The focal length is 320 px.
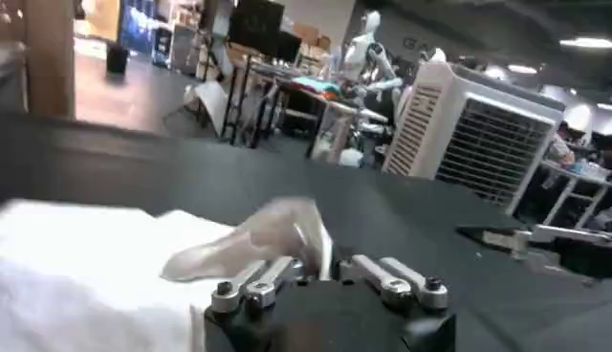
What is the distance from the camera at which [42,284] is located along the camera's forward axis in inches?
7.72

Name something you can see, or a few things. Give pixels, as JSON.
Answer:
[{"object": "white cloth", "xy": [259, 239]}]

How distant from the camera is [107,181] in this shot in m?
0.380

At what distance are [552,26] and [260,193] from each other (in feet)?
24.756

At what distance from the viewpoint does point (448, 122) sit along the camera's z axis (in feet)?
4.458

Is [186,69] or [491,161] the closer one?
[491,161]

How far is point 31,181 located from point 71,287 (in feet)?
0.689

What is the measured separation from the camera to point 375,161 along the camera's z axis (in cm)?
357.0

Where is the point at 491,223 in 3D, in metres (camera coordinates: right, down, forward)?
(0.389, 0.097, 0.648)

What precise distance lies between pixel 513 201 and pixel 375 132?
789 mm

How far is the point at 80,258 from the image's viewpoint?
0.222 m

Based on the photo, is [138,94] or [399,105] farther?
[138,94]

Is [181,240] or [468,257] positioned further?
[468,257]

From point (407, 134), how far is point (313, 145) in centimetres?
115.9

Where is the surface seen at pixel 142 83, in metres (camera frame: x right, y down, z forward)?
(-2.296, -1.314, 4.459)

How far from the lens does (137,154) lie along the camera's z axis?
46.6 cm

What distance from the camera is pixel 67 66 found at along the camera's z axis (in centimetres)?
84.5

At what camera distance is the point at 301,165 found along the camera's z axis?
63.4 centimetres
